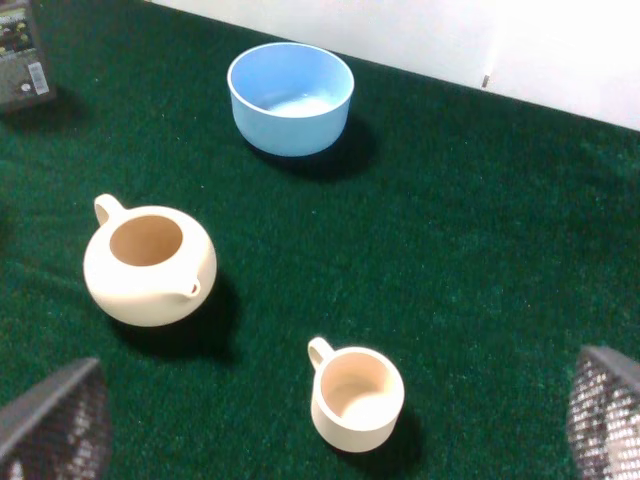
the cup seen at (358,387) distance to camera: 41.2 centimetres
the cup seen at (358,387) span across: 5.6 centimetres
